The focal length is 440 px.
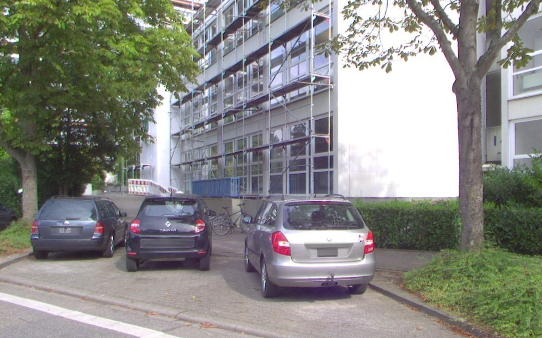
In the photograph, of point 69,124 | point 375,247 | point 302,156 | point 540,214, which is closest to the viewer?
point 375,247

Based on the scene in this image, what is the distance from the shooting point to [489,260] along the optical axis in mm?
6062

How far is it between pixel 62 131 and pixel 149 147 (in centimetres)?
1300

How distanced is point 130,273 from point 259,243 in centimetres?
324

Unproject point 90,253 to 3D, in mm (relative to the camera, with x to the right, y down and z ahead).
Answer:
(-4628, 2096, 11663)

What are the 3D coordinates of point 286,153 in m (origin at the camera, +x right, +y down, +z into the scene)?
(0.65, -0.60, 18.23)

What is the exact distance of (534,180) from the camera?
10441 millimetres

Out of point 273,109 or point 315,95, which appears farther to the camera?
point 273,109

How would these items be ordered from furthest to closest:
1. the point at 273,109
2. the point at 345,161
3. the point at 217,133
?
the point at 217,133 > the point at 273,109 > the point at 345,161

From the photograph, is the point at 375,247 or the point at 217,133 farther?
the point at 217,133

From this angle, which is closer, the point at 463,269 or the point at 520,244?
the point at 463,269

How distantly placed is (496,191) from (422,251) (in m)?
2.42

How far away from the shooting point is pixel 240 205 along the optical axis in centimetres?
1936

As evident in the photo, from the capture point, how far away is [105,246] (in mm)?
10748

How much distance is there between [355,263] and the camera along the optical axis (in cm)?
597

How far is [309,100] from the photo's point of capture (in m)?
17.0

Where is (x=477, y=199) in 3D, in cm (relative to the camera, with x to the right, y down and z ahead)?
(316, 44, 658)

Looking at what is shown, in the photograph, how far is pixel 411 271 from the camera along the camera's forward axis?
841cm

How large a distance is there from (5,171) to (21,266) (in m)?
18.3

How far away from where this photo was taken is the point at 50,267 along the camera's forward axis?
945 centimetres

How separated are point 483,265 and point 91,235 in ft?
27.0

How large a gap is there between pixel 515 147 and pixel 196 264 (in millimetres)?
13401

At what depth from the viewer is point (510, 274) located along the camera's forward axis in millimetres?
5936
